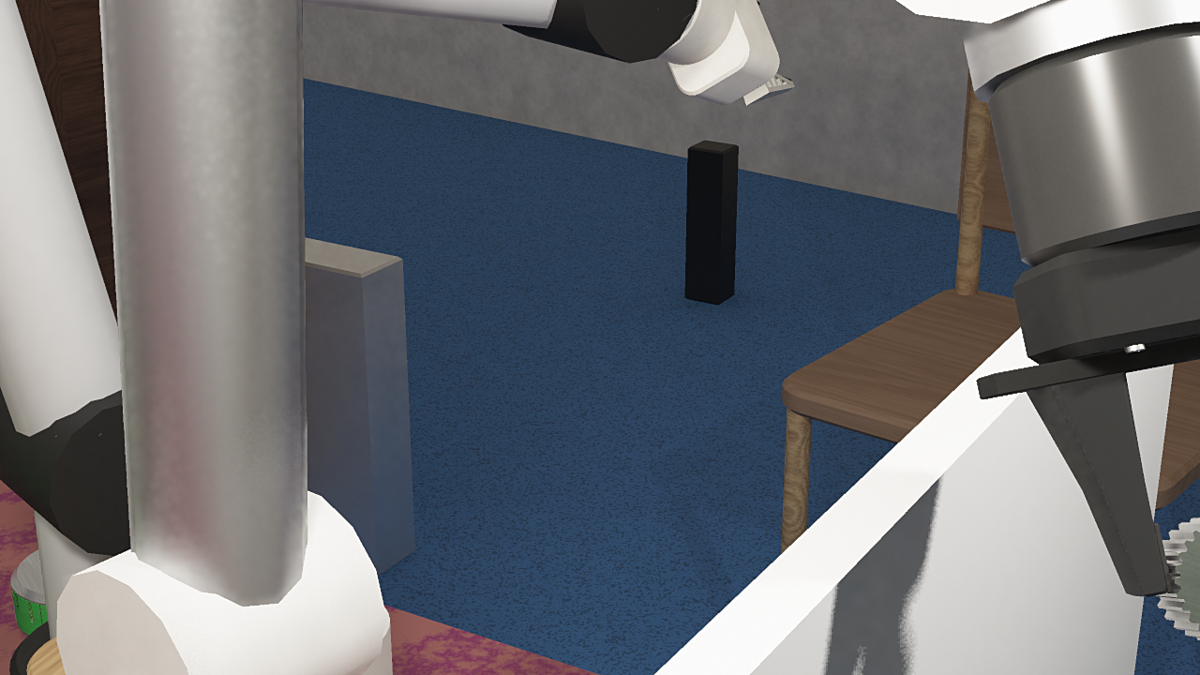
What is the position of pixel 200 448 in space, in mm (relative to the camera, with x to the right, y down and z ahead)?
(-158, 44, 698)

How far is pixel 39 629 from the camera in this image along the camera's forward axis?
3.362 ft

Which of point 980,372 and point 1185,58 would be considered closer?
point 1185,58

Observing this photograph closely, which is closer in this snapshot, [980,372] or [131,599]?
[980,372]

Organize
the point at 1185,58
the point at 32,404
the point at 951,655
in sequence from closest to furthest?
the point at 1185,58 < the point at 951,655 < the point at 32,404

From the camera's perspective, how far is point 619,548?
8.340 feet

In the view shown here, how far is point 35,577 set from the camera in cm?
108.3

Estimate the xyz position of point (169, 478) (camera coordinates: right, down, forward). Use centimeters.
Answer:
(-17.2, 5.6, 70.7)

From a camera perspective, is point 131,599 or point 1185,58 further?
point 131,599

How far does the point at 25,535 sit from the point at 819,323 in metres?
2.332

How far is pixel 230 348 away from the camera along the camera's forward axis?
2.243ft

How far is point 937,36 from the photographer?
3.943 meters

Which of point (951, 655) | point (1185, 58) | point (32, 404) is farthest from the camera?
point (32, 404)

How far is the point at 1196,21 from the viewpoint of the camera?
1.454ft

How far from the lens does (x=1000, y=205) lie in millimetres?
2137

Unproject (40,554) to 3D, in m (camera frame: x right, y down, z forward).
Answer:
(-0.307, 0.119, 0.972)

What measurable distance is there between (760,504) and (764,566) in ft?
0.634

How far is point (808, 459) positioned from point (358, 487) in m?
0.737

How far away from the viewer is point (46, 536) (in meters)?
0.955

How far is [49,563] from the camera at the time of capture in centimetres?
96.1

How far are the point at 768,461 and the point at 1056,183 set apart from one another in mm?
2377

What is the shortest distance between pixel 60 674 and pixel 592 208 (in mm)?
3272

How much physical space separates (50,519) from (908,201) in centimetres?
337.2
